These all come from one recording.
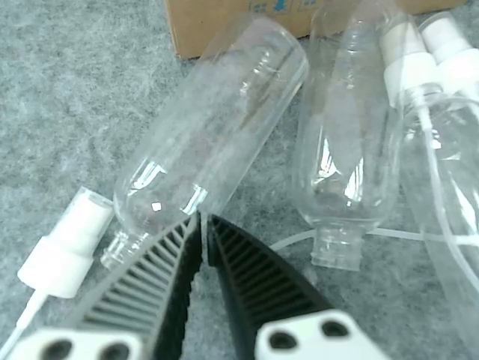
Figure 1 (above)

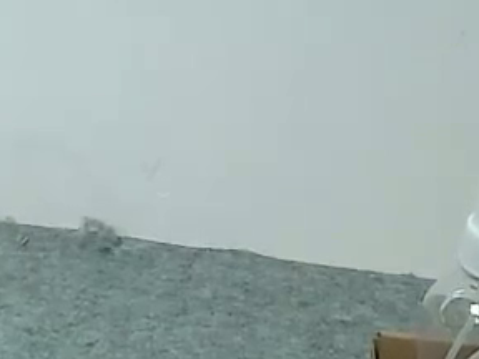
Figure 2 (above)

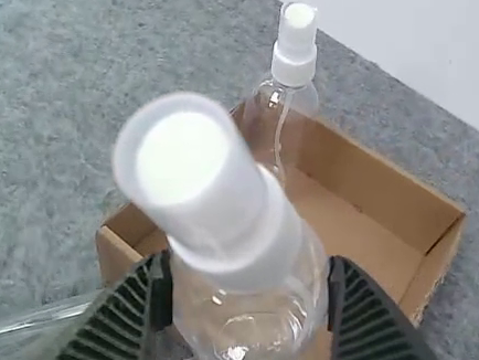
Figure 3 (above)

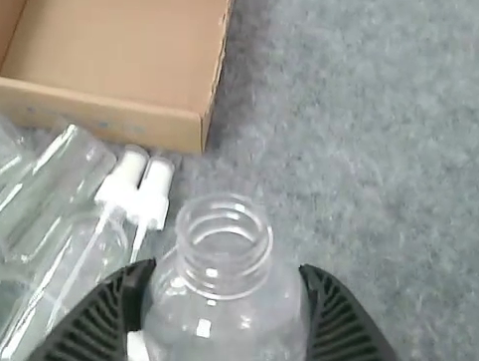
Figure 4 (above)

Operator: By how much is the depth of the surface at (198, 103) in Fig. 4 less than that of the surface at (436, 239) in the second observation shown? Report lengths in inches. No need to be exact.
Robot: 7
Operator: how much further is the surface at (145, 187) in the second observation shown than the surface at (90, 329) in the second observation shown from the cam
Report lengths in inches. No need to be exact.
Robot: 4
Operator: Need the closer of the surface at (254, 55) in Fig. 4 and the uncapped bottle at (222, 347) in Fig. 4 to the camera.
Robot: uncapped bottle at (222, 347) in Fig. 4
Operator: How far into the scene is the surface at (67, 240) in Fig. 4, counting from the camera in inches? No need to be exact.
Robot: 11
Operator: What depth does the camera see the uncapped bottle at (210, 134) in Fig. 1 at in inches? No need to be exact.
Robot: 6
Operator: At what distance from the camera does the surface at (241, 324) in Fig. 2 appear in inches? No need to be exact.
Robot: 17
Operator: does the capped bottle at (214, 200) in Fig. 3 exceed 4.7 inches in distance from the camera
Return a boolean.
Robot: False
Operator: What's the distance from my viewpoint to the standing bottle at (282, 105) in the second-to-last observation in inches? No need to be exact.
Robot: 11
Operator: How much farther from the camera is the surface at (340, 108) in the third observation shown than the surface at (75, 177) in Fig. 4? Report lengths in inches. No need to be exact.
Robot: 6
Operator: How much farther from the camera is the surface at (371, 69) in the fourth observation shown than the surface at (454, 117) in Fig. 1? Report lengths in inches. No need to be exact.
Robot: 7
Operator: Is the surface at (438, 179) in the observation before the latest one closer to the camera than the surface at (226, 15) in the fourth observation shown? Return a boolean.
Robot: False
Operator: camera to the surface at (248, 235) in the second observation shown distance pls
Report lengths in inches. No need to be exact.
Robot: 20
